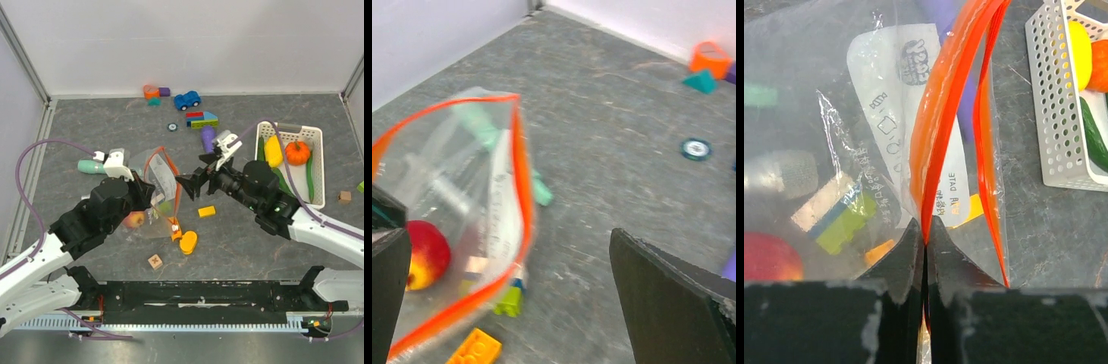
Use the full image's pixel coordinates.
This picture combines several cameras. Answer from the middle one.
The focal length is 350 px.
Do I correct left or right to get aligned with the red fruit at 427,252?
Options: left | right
left
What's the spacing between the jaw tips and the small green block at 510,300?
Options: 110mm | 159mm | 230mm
230mm
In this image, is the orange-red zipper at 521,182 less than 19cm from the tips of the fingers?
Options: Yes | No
Yes
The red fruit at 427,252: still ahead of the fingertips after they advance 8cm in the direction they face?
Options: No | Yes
Yes
